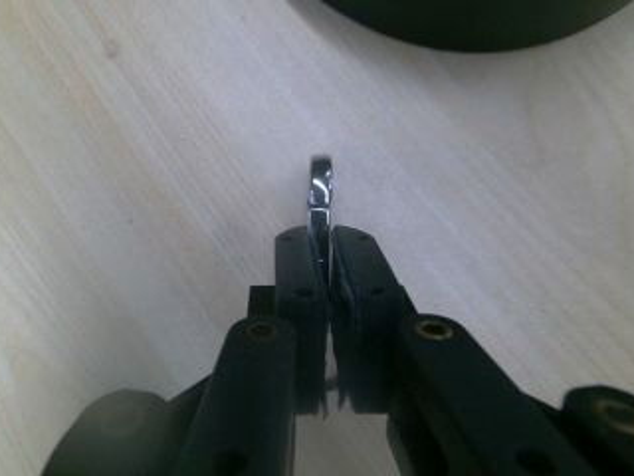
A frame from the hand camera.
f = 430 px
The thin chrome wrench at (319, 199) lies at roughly 98 millimeters from the camera.
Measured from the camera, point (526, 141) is 134 millimeters away.
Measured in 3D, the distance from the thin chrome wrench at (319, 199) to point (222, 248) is 45 millimeters.
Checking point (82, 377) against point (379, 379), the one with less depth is point (379, 379).
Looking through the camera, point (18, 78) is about 131 millimeters away.
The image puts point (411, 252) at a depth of 132 millimeters.
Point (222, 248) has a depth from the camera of 130 millimeters.
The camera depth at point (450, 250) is 132 millimeters.
